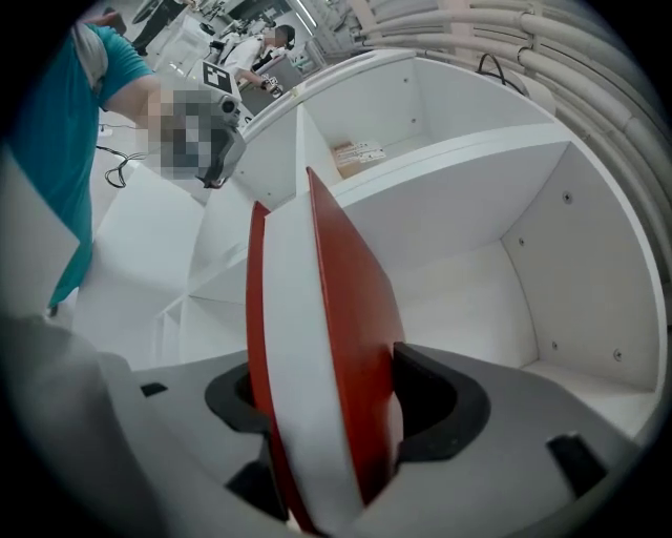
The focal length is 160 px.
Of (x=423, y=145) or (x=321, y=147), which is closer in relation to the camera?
(x=321, y=147)

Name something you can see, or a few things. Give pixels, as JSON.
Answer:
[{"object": "book", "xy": [327, 337]}]

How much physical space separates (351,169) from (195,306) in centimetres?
48.2

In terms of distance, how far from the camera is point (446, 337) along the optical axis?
24.6 cm

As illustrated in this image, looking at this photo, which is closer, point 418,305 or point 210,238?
point 418,305

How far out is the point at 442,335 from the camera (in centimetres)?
25.0

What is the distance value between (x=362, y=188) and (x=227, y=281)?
9.26 inches

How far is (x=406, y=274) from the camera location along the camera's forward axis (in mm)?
311

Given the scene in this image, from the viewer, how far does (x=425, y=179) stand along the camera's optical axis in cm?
10.7

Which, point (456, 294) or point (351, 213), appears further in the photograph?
point (456, 294)

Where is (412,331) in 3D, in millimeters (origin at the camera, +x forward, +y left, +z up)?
(276, -137, -123)

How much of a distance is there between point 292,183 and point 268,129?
0.207 meters

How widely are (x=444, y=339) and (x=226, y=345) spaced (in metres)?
0.438

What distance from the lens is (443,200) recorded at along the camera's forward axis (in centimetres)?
13.1

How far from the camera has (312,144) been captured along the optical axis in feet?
0.760

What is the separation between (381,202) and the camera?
0.126 m

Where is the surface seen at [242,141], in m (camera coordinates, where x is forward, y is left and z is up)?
(0.165, 0.136, 0.175)

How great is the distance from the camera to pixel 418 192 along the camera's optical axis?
0.120 m
